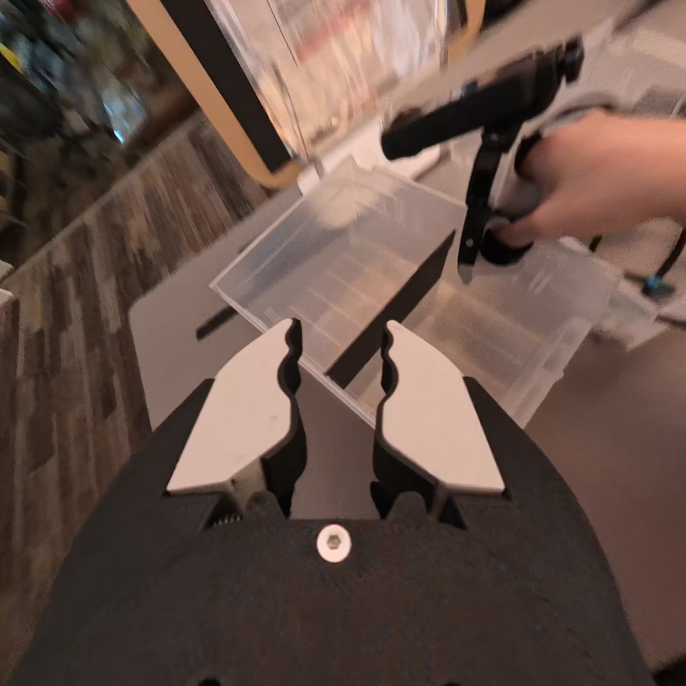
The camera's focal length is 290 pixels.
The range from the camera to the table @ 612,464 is 29 cm.
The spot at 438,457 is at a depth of 7 cm.
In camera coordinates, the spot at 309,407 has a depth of 41 cm.
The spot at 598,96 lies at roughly 35 cm from the camera.
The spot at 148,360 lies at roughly 54 cm from the camera.
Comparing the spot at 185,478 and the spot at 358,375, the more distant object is the spot at 358,375.
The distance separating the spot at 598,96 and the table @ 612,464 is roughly 43 cm.
